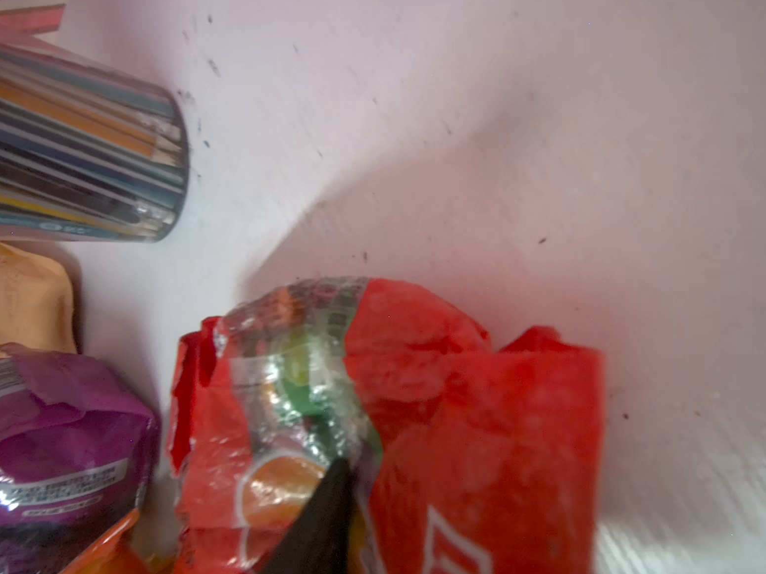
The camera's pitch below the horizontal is 55 deg.
